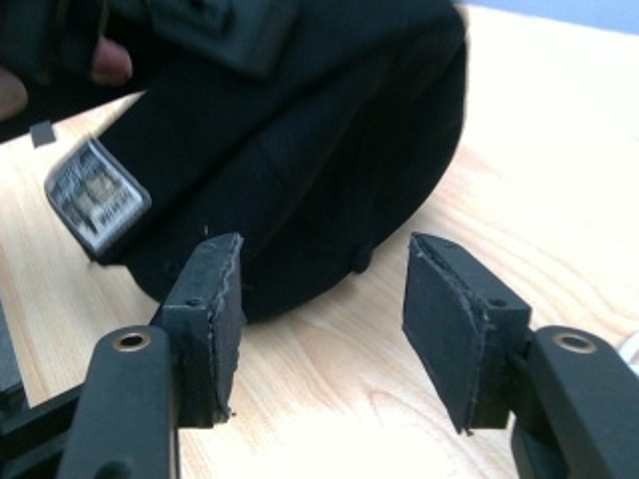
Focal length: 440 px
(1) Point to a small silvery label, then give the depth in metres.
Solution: (x=96, y=198), 0.165 m
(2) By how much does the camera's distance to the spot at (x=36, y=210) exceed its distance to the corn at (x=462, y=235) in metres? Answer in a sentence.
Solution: I don't see the corn anywhere in the frame.
